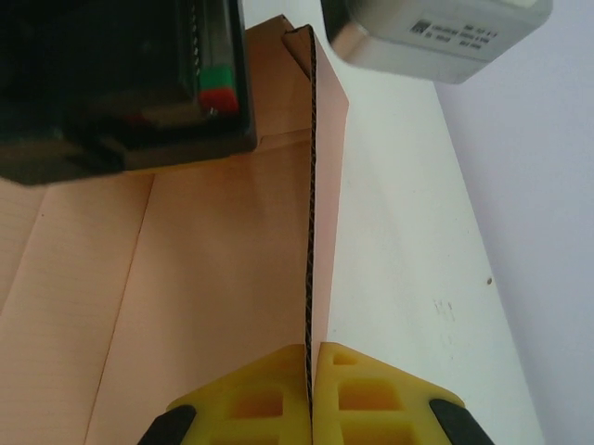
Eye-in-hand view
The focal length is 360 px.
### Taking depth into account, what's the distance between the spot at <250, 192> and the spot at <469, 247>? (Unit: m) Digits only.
0.348

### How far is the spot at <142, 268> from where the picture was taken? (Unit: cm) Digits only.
15.9

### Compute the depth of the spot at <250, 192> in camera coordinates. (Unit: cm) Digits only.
15.1

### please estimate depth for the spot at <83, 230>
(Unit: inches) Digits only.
5.9

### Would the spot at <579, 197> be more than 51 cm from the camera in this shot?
No.

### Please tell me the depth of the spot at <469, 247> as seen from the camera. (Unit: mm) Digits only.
419

